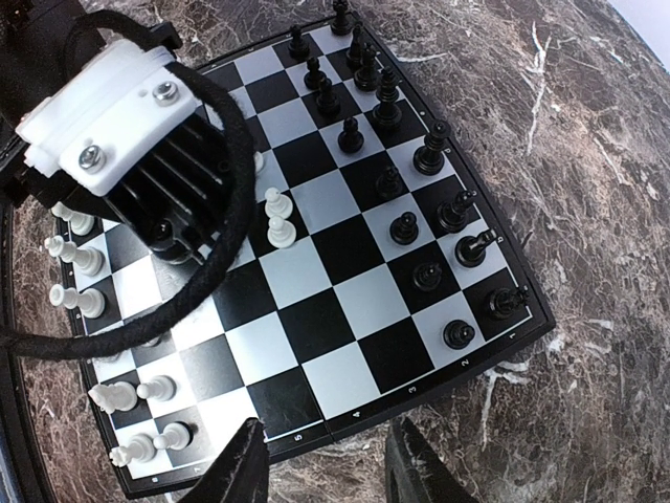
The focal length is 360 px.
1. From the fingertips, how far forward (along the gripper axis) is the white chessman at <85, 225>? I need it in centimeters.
About 13.4 cm.
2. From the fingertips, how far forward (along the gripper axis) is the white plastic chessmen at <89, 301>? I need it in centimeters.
About 9.5 cm.
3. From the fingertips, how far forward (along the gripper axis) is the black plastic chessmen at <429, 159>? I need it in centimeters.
About 13.8 cm.
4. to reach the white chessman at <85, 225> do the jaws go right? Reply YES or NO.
NO
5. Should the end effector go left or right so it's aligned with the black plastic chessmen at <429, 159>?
From what I can see, right.
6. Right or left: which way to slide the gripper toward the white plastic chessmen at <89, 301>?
I'm going with left.
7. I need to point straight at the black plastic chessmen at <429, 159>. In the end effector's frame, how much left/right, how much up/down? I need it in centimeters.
It's 5.9 cm right and 5.1 cm up in the gripper's frame.
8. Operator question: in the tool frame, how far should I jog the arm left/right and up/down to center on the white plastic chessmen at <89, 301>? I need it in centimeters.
To line the gripper up with the white plastic chessmen at <89, 301> in its own frame, it should move 14.7 cm left and 2.2 cm down.
